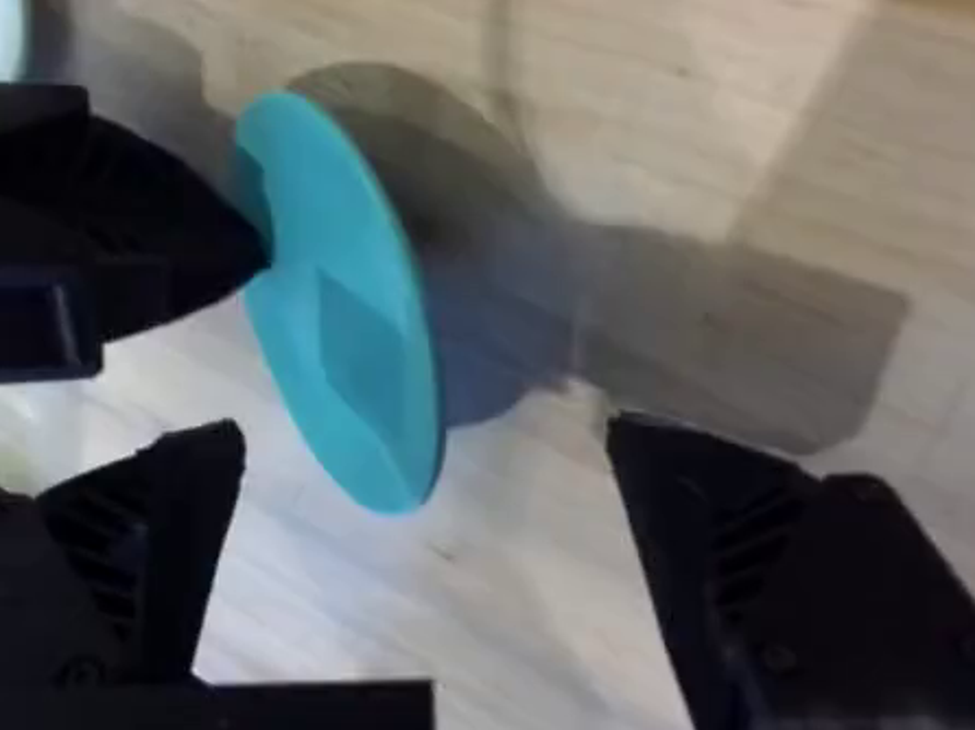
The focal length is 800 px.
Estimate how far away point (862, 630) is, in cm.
11.1
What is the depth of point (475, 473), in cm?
26.3
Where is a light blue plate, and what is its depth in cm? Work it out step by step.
Pixel: (335, 302)
Edges: (297, 96), (373, 511)
Apparent size = √((373 - 297)² + (511 - 96)²) = 422 px
True size ≈ 11.1 cm
Distance from the camera = focal length × true size / apparent size = 800 × 11.1 / 422 = 21.0 cm
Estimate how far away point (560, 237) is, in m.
0.20
